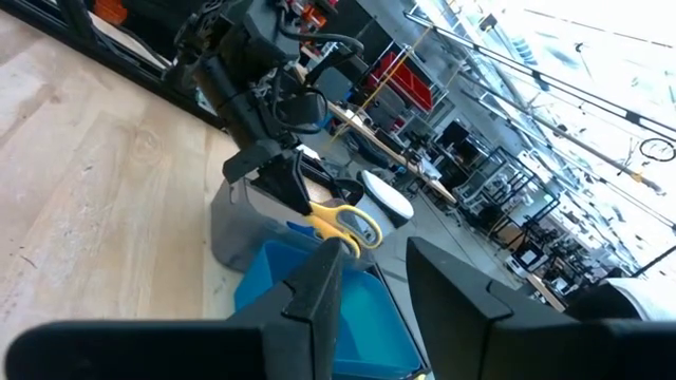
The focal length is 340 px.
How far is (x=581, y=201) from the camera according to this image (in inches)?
175.85

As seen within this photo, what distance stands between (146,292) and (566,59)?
5.286 meters

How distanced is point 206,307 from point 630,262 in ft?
17.437

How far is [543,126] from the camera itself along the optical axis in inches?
185.38

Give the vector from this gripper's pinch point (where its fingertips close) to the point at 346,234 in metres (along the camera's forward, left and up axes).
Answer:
(0.318, 0.001, -0.035)

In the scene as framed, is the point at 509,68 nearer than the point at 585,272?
No

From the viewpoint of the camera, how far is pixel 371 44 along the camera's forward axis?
4.575 m

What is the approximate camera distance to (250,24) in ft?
1.042

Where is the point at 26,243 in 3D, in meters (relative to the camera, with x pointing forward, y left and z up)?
(0.249, 0.230, -0.038)

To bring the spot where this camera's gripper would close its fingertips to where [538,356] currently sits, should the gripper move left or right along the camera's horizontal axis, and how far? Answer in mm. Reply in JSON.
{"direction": "right", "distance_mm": 16}

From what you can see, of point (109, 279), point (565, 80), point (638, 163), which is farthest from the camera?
point (565, 80)

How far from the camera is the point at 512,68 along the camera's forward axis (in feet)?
15.311

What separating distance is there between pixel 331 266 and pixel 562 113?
5.511 meters

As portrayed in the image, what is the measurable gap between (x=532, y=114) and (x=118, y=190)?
534.2 cm

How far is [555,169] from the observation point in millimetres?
4655

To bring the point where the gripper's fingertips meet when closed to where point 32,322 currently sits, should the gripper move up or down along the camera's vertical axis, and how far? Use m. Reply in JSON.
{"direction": "down", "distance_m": 0.065}

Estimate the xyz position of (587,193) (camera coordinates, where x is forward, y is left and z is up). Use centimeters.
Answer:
(443.7, -325.4, -1.8)

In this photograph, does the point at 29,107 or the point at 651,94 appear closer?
the point at 29,107

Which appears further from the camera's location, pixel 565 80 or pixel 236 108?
pixel 565 80

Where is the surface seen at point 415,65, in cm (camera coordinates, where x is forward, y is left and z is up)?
(490.3, -109.7, 181.7)

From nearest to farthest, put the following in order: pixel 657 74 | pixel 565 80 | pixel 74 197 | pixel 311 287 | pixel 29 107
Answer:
pixel 311 287 < pixel 74 197 < pixel 29 107 < pixel 657 74 < pixel 565 80

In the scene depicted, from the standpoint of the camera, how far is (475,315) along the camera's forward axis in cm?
6.2

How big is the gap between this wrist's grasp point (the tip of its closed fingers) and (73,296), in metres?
0.250

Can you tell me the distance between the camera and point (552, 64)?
441.0cm

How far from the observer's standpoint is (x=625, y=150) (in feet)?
13.697

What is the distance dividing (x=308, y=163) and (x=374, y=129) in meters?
2.043

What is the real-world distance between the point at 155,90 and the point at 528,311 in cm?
62.0
